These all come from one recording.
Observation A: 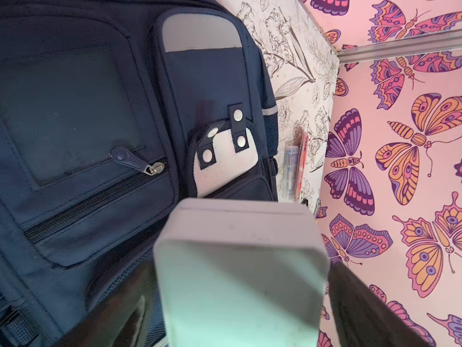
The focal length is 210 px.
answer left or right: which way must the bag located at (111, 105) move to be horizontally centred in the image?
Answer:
Right.
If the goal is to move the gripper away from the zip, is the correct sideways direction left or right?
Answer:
Right.
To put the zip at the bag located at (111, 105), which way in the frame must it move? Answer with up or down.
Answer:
Up.
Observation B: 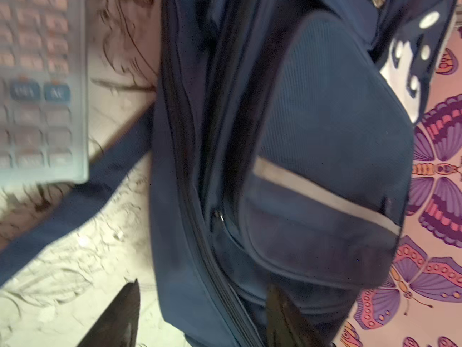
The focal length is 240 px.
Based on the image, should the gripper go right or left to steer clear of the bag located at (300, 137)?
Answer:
Left.
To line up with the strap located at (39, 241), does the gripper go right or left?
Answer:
Left.
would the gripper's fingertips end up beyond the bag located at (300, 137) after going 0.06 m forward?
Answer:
No.
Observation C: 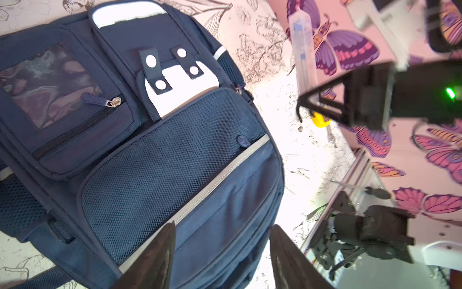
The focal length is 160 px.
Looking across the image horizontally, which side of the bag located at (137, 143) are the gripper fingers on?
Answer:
Right.
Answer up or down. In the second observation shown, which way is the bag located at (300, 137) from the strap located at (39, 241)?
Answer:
Up.
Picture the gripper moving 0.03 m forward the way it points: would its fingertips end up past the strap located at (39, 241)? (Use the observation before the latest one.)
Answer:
No.
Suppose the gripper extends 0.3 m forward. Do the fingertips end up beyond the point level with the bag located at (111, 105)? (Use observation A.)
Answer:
Yes.
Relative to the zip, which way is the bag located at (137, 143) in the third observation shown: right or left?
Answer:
Right.
